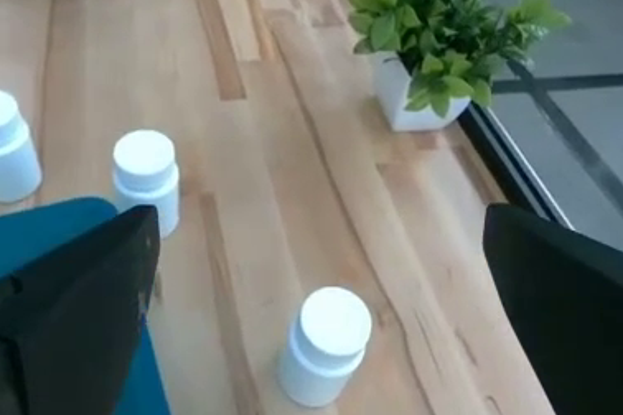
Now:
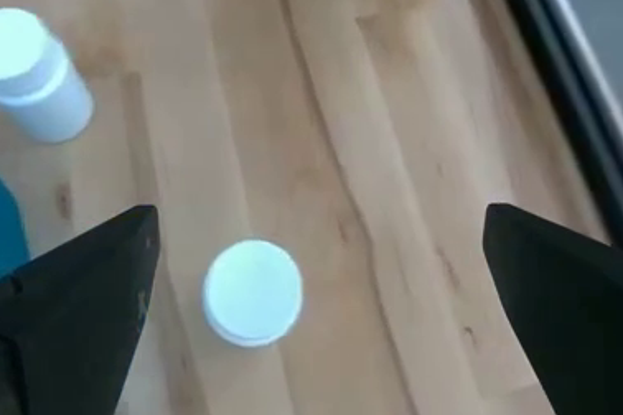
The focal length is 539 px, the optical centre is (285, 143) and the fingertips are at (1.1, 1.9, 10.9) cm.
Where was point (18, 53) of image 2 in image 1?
[156, 158]
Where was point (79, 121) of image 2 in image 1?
[172, 224]
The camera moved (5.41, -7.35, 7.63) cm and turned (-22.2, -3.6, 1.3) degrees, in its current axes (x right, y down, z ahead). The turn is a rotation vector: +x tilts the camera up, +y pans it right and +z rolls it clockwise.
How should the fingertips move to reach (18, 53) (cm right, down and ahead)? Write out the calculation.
Match in image 1: (156, 158)
Lens distortion: small
Corrected for the turn = (156, 158) rotated by (22.2, 3.6, -1.3) degrees = (182, -56)
Disparity in x = 182 − 18 = 164 px
Pixels from centre = 182 − 285 = -103 px
Depth = (focal length × move right − pixels from centre × move ahead) / disparity = (539 × 5.41 − (-103) × 7.63) / 164 = (2915.99 − (-785.89)) / 164 = 3701.88 / 164 = 22.6 cm
Right of the camera = (x − centre x) × depth / focal length = (18 − 285) × 22.6 / 539 = -11.2 cm
Down from the camera = (y − centre y) × depth / focal length = (53 − 143) × 22.6 / 539 = -3.8 cm
From the fingertips = (right, down, depth) − fingertips = (-11.2, -3.8, 22.6) − (1.1, 1.9, 10.9) = (-12.3, -5.7, 11.7) cm
Would the fingertips close on that exact spot? no
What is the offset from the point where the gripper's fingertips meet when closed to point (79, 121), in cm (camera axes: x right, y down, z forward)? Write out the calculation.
Match in image 1: (172, 224)
Lens distortion: small
Corrected for the turn = (172, 224) rotated by (22.2, 3.6, -1.3) degrees = (205, 15)
Disparity in x = 205 − 79 = 126 px
Pixels from centre = 205 − 285 = -80 px
Depth = (focal length × move right − pixels from centre × move ahead) / disparity = (539 × 5.41 − (-80) × 7.63) / 126 = (2915.99 − (-610.4)) / 126 = 3526.39 / 126 = 28.0 cm
Right of the camera = (x − centre x) × depth / focal length = (79 − 285) × 28.0 / 539 = -10.7 cm
Down from the camera = (y − centre y) × depth / focal length = (121 − 143) × 28.0 / 539 = -1.1 cm
From the fingertips = (right, down, depth) − fingertips = (-10.7, -1.1, 28.0) − (1.1, 1.9, 10.9) = (-11.8, -3.0, 17.1) cm
Would the fingertips close on that exact spot? no
